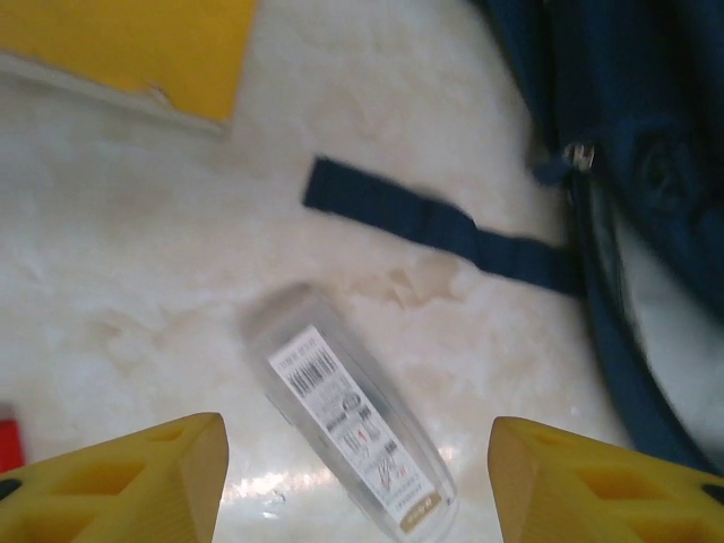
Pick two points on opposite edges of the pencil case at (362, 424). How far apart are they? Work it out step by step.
Physical span: about 4.7 cm
Edge pixels: (320, 457), (400, 395)
Span in pixels = sqrt((400 - 320)^2 + (457 - 395)^2) = 101 px
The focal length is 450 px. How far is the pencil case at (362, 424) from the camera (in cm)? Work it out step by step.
Depth = focal length * physical span / span in pixels = 450 * 4.7 / 101 = 20.9 cm
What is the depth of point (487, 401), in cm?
24.3
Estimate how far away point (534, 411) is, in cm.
25.5
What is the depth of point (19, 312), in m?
0.17
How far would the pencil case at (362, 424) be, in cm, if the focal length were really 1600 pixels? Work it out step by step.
Depth = focal length * physical span / span in pixels = 1600 * 4.7 / 101 = 74.5 cm
